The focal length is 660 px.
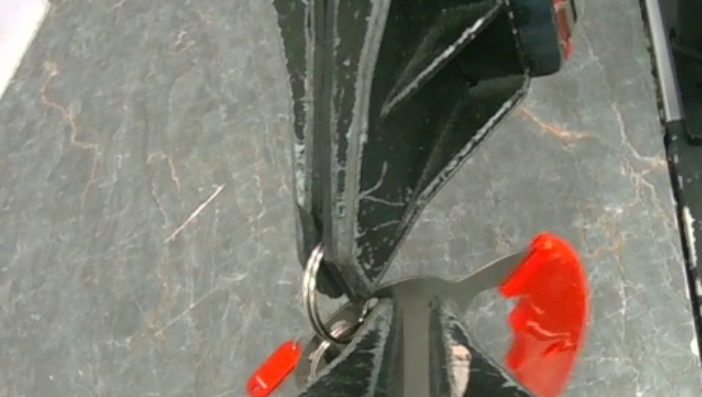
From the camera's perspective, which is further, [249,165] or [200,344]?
[249,165]

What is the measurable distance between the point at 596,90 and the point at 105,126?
486mm

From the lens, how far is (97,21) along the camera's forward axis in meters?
0.831

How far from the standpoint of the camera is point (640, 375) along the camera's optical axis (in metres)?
0.377

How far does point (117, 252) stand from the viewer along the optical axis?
596 mm

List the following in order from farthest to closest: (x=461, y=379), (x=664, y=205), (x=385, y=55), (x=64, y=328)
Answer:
1. (x=64, y=328)
2. (x=664, y=205)
3. (x=385, y=55)
4. (x=461, y=379)

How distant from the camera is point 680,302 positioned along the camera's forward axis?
0.393 metres

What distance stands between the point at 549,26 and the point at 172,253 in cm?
46.2

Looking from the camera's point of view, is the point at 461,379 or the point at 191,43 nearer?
the point at 461,379

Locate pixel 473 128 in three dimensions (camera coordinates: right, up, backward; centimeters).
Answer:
(3.1, 1.7, -16.2)

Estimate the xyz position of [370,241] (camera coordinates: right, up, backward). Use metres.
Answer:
(0.004, -0.009, -0.134)

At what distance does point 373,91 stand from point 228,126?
517 millimetres

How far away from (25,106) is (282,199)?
15.29 inches

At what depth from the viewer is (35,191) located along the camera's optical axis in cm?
68.5

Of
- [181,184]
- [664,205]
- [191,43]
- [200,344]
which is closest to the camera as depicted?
[664,205]

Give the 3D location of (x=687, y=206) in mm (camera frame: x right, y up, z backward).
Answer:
(231, -5, -427)

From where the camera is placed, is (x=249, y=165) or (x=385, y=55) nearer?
(x=385, y=55)

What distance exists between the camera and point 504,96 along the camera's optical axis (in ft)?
0.553

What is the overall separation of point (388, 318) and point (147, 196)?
0.527m

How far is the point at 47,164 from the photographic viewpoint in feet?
2.305

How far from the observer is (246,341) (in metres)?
0.495

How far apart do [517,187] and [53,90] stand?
1.813ft

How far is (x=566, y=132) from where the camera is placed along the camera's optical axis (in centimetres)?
49.9
